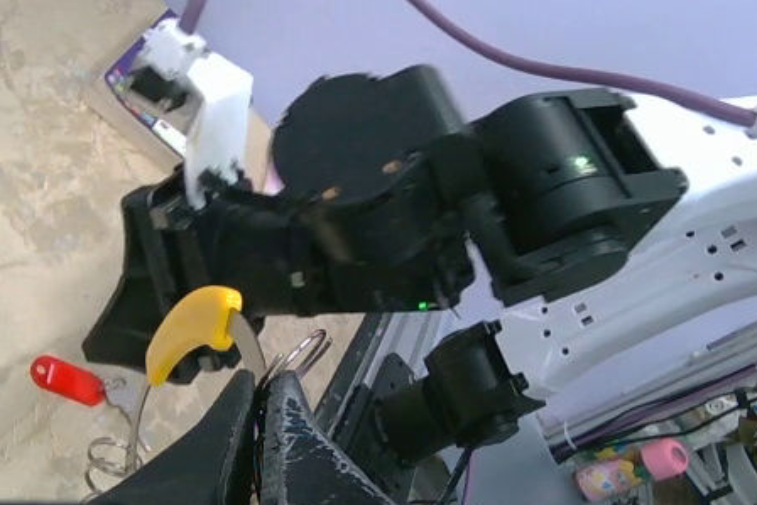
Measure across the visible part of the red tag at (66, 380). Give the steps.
Physical size ≈ 4.8 cm
Edge pixels: (31, 366), (106, 396)
Size in the image = √((106 - 31)² + (396 - 366)²) = 81 px
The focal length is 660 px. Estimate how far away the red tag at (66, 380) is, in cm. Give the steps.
Depth = focal length × physical size / size in the image = 660 × 4.8 / 81 = 39.1 cm
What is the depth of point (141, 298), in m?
0.34
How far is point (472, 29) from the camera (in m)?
0.71
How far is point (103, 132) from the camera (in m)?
0.54
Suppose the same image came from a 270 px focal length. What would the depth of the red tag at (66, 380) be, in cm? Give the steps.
Depth = focal length × physical size / size in the image = 270 × 4.8 / 81 = 16.0 cm
